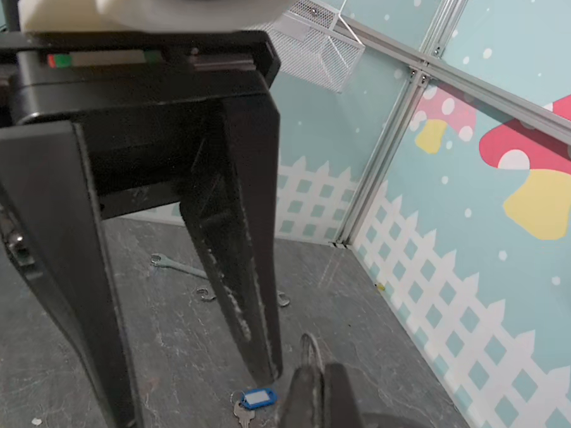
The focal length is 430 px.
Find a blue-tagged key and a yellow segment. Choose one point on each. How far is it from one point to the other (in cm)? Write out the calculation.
Blue-tagged key: at (250, 401), depth ≈ 50.6 cm
Yellow segment: at (541, 203), depth ≈ 65.1 cm
Gap in the image plane ≈ 46.9 cm
Depth gap = 65.1 - 50.6 = 14.5 cm
Straight-line distance = √(gap in the image plane² + depth gap²) = √(46.9² + 14.5²) = 49.1 cm
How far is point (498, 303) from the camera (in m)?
0.676
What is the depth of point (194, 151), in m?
0.157
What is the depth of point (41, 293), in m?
0.131
